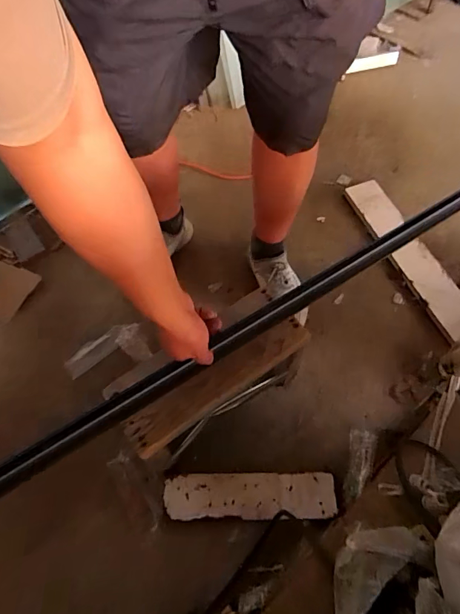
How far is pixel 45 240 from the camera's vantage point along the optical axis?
3.677ft

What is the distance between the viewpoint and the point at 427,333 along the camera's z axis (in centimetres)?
97.9

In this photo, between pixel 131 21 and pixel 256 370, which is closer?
pixel 131 21

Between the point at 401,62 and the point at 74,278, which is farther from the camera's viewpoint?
the point at 401,62

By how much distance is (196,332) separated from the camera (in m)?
0.553

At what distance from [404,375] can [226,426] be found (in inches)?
17.29

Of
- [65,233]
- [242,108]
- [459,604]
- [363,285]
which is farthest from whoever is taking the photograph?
[242,108]

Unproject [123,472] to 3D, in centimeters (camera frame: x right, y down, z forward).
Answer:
(-22.7, 35.2, 84.6)

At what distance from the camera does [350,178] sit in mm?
1240

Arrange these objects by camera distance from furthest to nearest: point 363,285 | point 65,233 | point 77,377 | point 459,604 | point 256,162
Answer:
point 363,285
point 77,377
point 256,162
point 459,604
point 65,233

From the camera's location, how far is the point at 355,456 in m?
0.847

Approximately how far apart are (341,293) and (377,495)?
530 millimetres

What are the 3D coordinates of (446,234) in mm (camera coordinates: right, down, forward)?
(606, -204, 1111)

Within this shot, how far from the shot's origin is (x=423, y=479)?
627 mm

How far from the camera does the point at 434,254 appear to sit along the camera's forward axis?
42.86 inches

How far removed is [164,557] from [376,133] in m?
1.356

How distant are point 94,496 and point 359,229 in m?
0.958

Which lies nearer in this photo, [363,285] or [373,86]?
[363,285]

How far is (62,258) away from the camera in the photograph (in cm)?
112.2

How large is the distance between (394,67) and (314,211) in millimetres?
765

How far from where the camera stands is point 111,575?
0.777 meters

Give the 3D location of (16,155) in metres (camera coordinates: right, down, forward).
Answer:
(-0.168, -0.119, 0.312)

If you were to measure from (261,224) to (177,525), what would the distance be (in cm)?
63.4
